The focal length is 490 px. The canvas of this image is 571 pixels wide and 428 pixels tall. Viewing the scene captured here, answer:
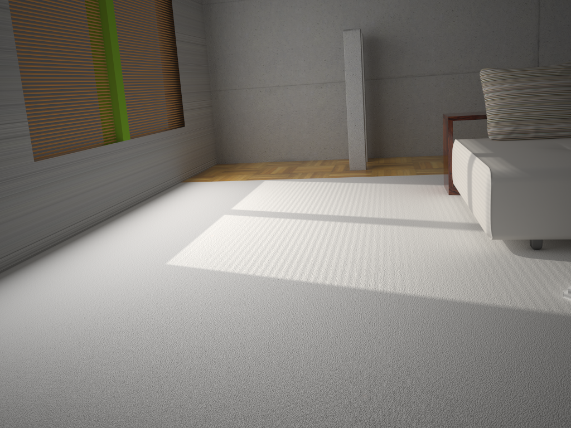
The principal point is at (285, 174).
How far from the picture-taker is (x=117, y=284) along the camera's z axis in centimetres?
291

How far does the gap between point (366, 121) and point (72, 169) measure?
13.0ft

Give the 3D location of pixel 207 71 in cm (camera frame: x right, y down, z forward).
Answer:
(-113, -150, 713)

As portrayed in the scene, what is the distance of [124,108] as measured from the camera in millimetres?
4849

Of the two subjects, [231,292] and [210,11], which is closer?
[231,292]

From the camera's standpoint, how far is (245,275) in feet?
9.56

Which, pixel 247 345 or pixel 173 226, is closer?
pixel 247 345

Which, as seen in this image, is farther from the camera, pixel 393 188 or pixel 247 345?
pixel 393 188

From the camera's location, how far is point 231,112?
7248 mm

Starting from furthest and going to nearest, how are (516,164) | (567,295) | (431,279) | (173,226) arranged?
(173,226) → (516,164) → (431,279) → (567,295)

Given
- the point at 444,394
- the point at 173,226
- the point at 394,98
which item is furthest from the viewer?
the point at 394,98

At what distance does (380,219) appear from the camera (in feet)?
12.7

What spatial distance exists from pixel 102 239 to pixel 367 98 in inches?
167

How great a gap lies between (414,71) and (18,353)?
576 centimetres

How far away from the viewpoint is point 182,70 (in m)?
6.25

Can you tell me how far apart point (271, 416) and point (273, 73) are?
5.83 meters

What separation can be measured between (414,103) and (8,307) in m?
5.46

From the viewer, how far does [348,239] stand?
3.43m

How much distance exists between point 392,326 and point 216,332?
79 centimetres

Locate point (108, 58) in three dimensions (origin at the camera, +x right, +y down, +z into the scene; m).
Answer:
(-1.68, -1.10, 4.68)

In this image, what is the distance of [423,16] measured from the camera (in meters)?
6.49

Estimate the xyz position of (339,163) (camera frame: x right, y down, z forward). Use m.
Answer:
(0.74, -0.16, 6.75)

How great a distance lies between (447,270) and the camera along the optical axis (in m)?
2.77
